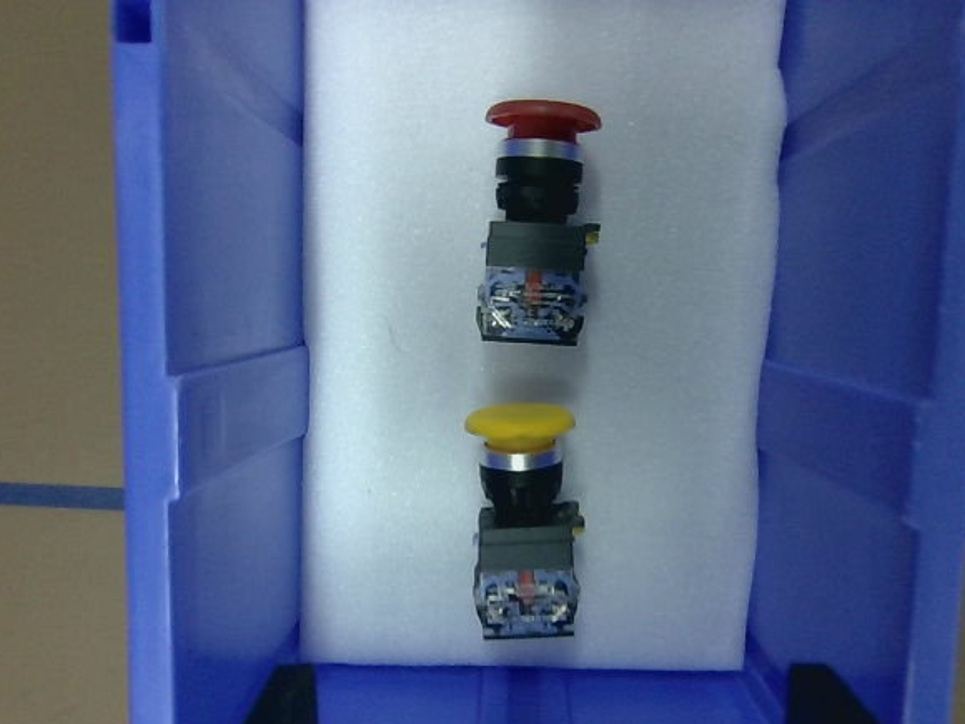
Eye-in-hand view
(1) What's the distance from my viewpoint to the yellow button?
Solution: 10.2 inches
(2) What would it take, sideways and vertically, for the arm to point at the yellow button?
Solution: 0.3 inches to the left, then 1.5 inches up
